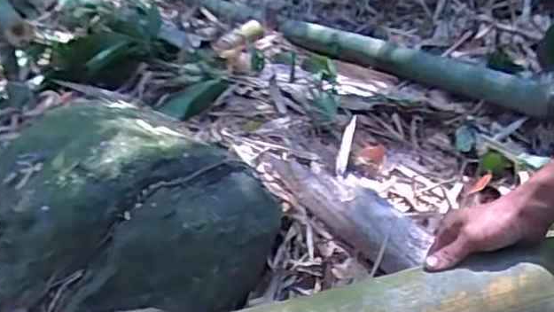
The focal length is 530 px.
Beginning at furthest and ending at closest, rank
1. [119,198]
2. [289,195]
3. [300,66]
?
1. [300,66]
2. [289,195]
3. [119,198]

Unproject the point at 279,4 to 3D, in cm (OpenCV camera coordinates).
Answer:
(1.1, -58.0, 207.2)

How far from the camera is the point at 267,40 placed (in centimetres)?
170.5

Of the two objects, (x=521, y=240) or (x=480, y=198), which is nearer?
(x=521, y=240)

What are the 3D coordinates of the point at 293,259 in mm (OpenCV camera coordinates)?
(30, 181, 924)

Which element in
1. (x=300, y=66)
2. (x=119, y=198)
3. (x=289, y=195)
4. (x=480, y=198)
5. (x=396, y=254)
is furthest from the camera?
(x=300, y=66)

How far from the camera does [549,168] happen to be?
51.6cm

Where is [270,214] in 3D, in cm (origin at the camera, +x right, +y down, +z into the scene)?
(-1.0, 9.6, 86.0)

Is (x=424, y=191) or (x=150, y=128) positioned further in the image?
(x=424, y=191)

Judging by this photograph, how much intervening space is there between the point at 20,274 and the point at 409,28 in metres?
1.412

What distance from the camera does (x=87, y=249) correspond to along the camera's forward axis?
78.7cm

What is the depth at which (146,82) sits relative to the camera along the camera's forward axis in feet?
4.622

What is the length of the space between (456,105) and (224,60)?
0.623 metres

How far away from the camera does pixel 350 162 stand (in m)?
1.100

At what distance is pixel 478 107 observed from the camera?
48.88 inches

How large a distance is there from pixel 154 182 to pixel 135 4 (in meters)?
1.130

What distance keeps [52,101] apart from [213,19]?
0.792 m

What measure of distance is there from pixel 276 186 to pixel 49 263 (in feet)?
1.359

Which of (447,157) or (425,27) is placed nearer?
(447,157)

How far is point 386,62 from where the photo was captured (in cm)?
144.5

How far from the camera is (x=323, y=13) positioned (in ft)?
6.461

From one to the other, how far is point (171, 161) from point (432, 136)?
0.658 m

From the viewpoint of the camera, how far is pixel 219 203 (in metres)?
0.827
